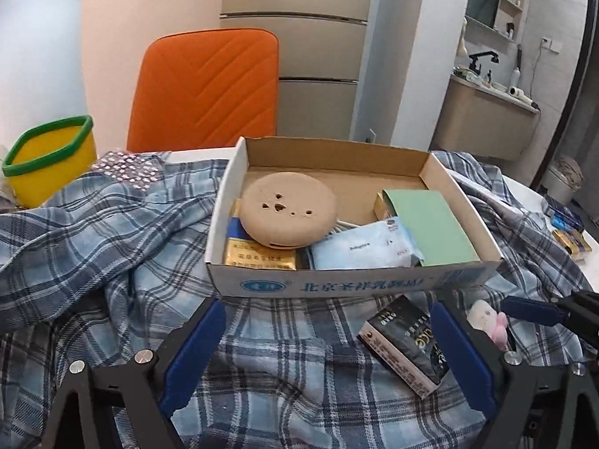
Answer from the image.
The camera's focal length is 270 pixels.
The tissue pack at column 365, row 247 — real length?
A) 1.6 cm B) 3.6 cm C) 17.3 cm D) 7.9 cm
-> D
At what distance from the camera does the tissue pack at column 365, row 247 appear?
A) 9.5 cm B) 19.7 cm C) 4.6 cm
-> B
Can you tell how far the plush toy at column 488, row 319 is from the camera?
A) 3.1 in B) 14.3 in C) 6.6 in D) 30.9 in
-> C
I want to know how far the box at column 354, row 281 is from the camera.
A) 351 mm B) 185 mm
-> B
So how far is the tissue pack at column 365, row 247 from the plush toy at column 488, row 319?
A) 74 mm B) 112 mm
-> B
